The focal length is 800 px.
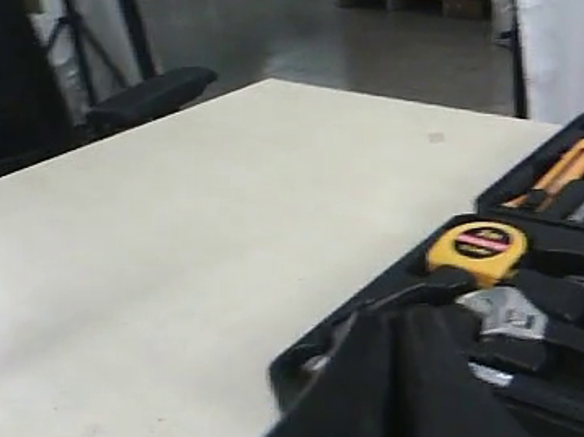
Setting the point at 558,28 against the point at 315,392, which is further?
the point at 558,28

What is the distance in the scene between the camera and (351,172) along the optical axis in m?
0.752

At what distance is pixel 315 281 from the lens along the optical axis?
579 millimetres

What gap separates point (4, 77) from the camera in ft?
4.105

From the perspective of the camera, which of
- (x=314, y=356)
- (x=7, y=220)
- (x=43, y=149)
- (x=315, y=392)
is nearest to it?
(x=315, y=392)

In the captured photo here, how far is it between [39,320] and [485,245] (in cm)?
31.9

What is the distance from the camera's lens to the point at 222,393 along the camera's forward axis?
482 millimetres

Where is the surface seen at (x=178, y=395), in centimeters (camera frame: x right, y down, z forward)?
(-6.5, 10.3, 48.8)

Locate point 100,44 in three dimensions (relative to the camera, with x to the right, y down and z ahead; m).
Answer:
(-0.712, -0.653, 3.078)

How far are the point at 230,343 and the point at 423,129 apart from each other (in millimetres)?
381

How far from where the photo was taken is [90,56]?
305.9cm

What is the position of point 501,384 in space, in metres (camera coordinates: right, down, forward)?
(0.109, 0.086, 0.415)

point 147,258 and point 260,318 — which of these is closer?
point 260,318

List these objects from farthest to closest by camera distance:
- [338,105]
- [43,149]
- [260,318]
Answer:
[43,149] → [338,105] → [260,318]

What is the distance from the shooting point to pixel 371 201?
686 millimetres

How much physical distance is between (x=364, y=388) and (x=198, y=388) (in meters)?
0.413

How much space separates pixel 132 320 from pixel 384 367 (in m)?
0.499

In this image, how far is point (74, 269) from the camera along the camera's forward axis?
0.666m

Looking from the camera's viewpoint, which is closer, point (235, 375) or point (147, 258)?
point (235, 375)

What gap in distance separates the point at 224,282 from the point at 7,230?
0.263m

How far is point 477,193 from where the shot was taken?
2.172 ft

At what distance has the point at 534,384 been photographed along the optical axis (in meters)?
0.410

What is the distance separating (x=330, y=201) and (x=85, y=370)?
0.847 ft
